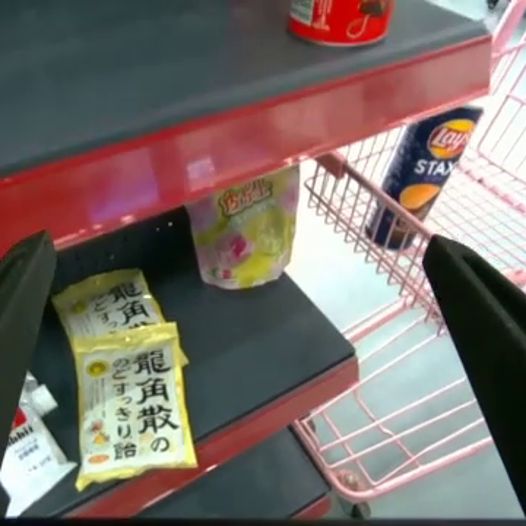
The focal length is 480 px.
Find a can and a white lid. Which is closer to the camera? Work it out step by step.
Can: pixel (335, 22), depth ≈ 29.8 cm
White lid: pixel (43, 401), depth ≈ 56.3 cm
Compare the depths: 29.8 < 56.3
Answer: can
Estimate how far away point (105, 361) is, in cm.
60.4
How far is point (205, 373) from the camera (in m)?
0.618
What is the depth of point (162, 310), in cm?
68.7
